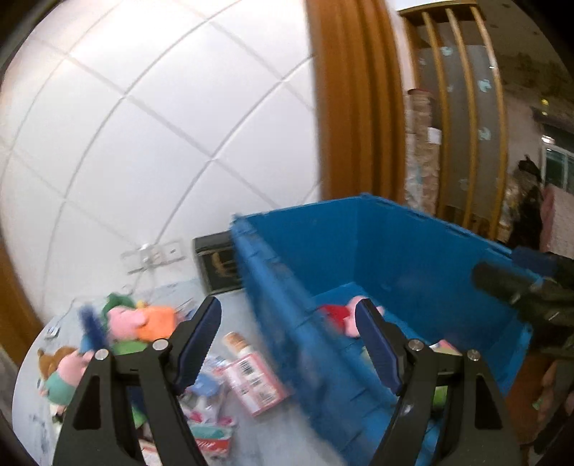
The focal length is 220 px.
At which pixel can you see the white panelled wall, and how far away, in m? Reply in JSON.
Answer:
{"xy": [144, 143], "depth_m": 0.571}

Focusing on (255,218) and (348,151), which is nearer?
(255,218)

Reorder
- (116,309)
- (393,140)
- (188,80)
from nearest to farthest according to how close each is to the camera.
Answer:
(116,309)
(188,80)
(393,140)

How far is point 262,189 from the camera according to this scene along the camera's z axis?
0.832m

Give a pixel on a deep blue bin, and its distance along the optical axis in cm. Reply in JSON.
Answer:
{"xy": [395, 251], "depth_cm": 54.6}

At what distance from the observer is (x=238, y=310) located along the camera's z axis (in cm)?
64.6

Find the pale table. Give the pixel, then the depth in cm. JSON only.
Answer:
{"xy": [287, 430], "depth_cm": 30.3}

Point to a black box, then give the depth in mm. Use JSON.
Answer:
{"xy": [219, 265], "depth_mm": 675}

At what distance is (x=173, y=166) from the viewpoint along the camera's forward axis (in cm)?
64.9

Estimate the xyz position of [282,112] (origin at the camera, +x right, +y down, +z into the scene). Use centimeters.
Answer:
(-1.1, -50.0, 75.0)

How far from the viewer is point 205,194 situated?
0.736 meters

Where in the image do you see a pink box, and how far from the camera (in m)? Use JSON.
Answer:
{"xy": [255, 380], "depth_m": 0.357}

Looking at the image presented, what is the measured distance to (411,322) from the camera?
50.6cm

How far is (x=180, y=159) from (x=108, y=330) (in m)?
0.570

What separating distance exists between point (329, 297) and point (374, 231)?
245 mm

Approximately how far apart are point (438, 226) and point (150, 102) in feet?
3.008

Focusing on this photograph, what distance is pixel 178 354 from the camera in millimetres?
67

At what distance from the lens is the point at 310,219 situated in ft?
1.936

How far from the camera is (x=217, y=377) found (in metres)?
0.376

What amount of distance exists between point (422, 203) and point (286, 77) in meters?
0.961

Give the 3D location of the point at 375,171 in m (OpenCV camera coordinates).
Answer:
(0.401, -0.311, 0.893)

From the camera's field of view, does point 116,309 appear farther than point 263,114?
No
